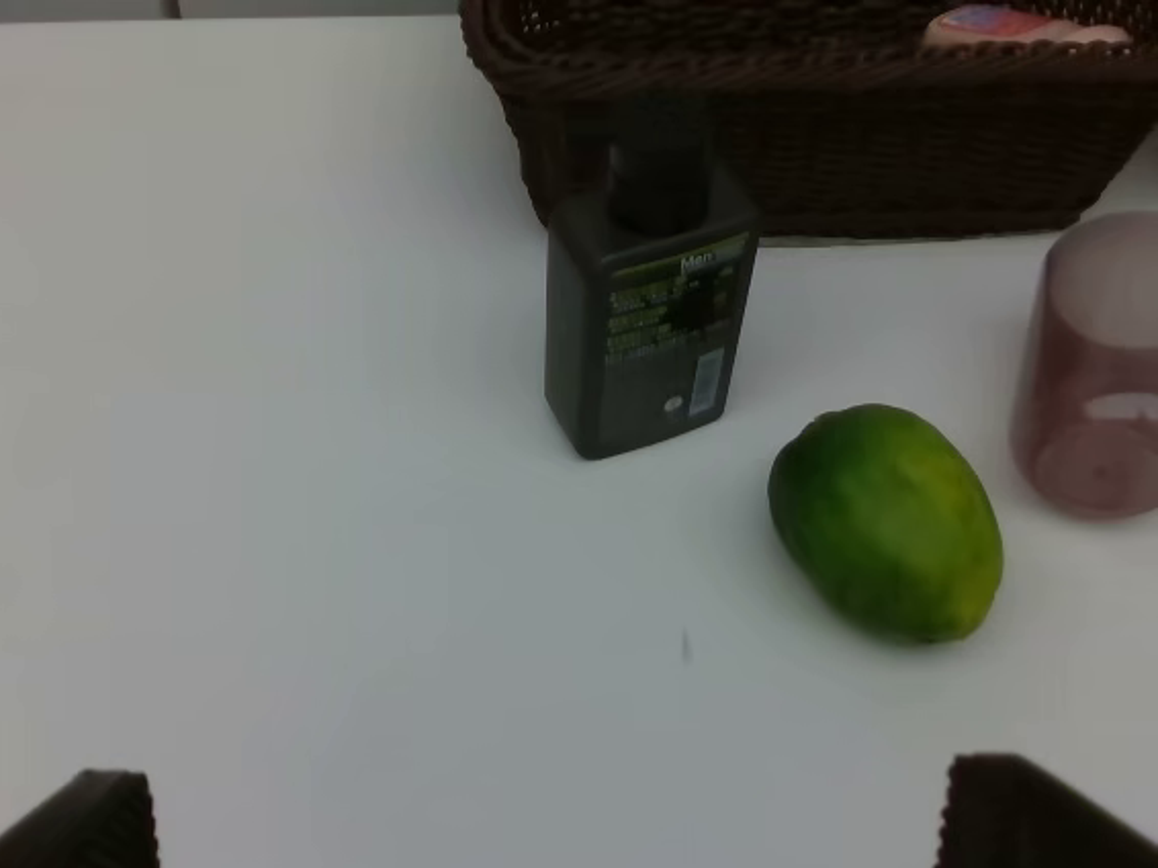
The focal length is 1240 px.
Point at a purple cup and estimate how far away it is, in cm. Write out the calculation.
Pixel: (1095, 369)
Endpoints: (1085, 222), (1085, 518)
Size in the image = 518 - 222 = 296 px
Real size ≈ 8.7 cm
Depth = focal length * real size / size in the image = 1240 * 8.7 / 296 = 36.4 cm
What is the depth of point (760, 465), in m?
0.400
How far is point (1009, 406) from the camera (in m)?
0.415
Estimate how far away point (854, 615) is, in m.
0.344
